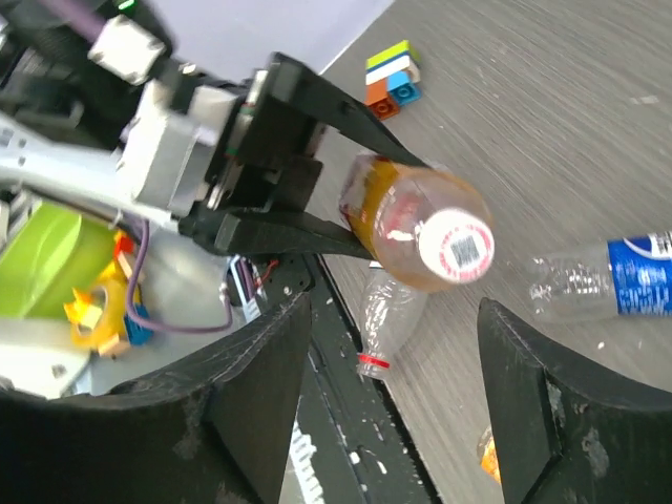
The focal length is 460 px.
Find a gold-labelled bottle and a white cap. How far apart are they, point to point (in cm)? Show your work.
Gold-labelled bottle: at (415, 210), depth ≈ 21.2 cm
White cap: at (455, 235), depth ≈ 18.9 cm
Offset in the image plane ≈ 2.0 cm
Depth offset = 21.2 − 18.9 = 2.3 cm
Distance = √(offset in the image plane² + depth offset²) = √(2.0² + 2.3²) = 3.0 cm
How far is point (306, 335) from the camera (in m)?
0.141
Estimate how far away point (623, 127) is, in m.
0.434
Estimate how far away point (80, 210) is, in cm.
73.3
